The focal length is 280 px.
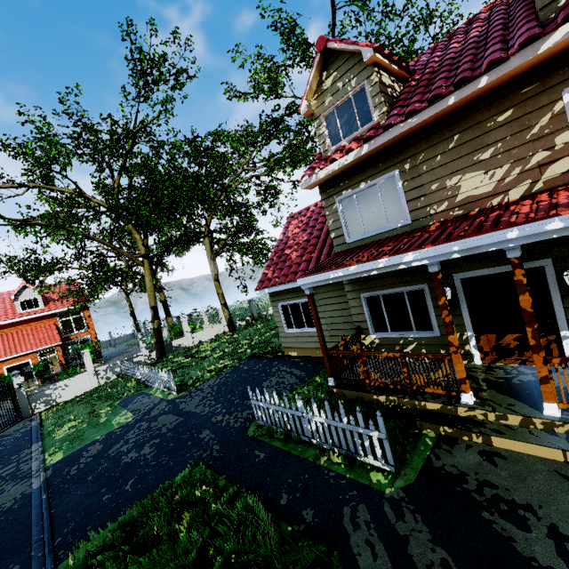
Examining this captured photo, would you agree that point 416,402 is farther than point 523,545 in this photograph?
Yes

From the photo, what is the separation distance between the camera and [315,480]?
518cm

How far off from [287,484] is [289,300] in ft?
25.6

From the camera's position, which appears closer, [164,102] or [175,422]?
[175,422]

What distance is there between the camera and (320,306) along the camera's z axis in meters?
11.2

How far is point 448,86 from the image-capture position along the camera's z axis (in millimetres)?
5930

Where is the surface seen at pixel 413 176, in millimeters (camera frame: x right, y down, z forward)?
(3156, -2636, 6941)

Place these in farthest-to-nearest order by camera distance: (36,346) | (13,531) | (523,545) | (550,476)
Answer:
(36,346) > (13,531) > (550,476) > (523,545)

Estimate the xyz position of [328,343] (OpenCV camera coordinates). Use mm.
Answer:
(1757, 2361, 11359)

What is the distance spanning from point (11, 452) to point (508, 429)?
53.0ft

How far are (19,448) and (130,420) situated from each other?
4.98 m

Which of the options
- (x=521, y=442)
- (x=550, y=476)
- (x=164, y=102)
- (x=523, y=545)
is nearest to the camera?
(x=523, y=545)

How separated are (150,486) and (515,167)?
33.4ft

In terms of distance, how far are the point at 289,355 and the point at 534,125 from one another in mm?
11616

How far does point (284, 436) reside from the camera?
6.82 metres

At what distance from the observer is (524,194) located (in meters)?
5.58

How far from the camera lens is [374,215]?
7.93 metres

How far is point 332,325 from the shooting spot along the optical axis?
11.0m

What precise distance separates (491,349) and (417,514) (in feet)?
14.1

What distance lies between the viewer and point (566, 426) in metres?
4.33

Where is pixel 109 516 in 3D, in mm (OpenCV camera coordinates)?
(-3560, 4737, 5797)

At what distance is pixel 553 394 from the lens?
4.51 m

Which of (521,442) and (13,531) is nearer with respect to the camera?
(521,442)
